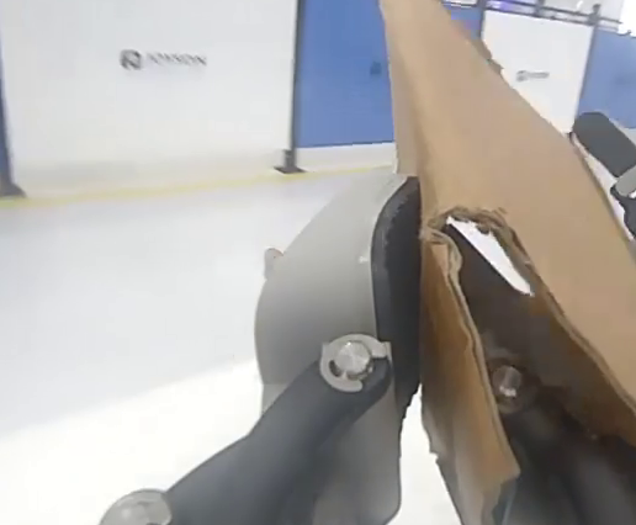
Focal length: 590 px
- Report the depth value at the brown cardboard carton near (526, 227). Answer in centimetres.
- Maybe 8.7 cm.
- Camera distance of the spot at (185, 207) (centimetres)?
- Depth: 306.3 cm.
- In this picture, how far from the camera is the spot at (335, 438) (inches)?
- Roughly 3.4 in from the viewpoint.
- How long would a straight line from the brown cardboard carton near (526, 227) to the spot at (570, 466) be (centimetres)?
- Close to 3.5 cm.
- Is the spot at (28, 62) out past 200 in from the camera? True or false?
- False.
